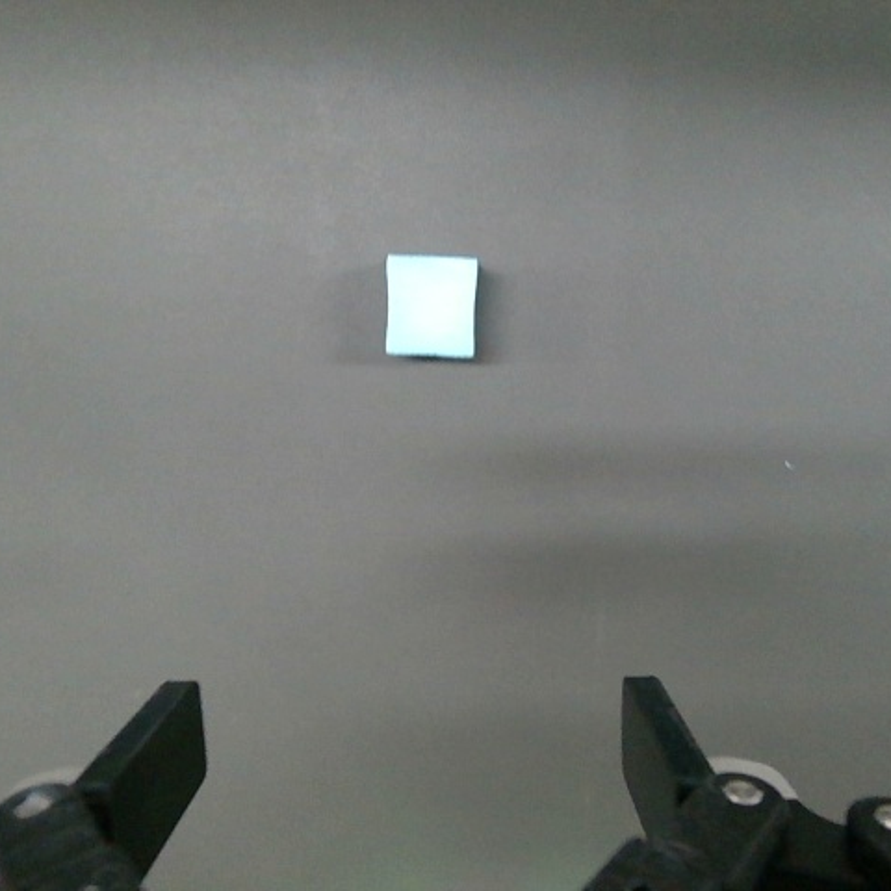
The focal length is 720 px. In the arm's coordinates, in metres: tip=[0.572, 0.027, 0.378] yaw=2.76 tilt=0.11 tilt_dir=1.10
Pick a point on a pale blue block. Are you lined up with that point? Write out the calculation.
Pale blue block: at (431, 288)
Where the gripper would land: (451, 434)
Error right in the picture: about -0.009 m
Error up in the picture: about 0.106 m
Picture right, in the arm's axes = (cos(yaw), sin(yaw)) = (cos(2.76), sin(2.76)) = (-0.928, 0.372)
Picture up, in the arm's axes = (-sin(yaw), cos(yaw)) = (-0.372, -0.928)
Move = error right * picture right + error up * picture up = -0.009 * (-0.928, 0.372) + 0.106 * (-0.372, -0.928) = (-0.031, -0.102) m
New position = tip + move = (0.572, 0.027) + (-0.031, -0.102) = (0.541, -0.075) m
Length of the move = sqrt((-0.031)^2 + (-0.102)^2) = 0.107 m
Lined up (within 0.02 m)? 0.107 >= 0.02, so no
